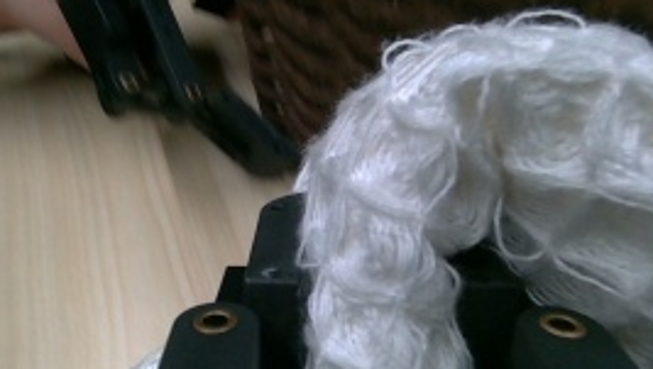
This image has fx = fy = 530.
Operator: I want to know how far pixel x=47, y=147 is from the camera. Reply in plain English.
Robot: Along the camera's viewing axis, pixel x=47, y=147 is 23.8 centimeters out.
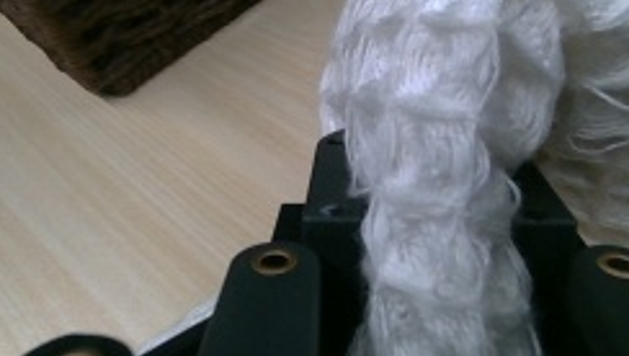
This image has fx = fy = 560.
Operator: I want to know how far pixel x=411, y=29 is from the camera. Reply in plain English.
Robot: Along the camera's viewing axis, pixel x=411, y=29 is 7.4 centimeters out.
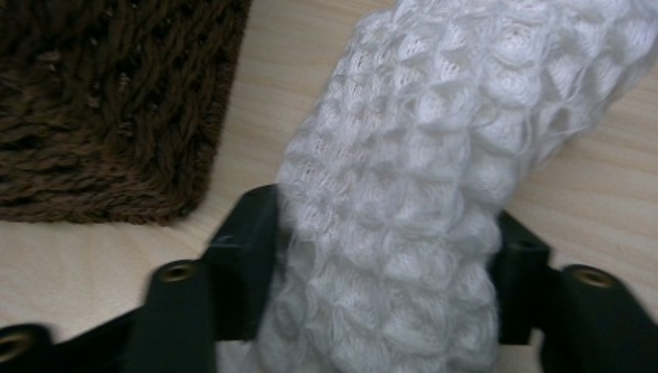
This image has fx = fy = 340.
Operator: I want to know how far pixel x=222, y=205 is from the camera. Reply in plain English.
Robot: Along the camera's viewing axis, pixel x=222, y=205 is 12.4 centimeters out.
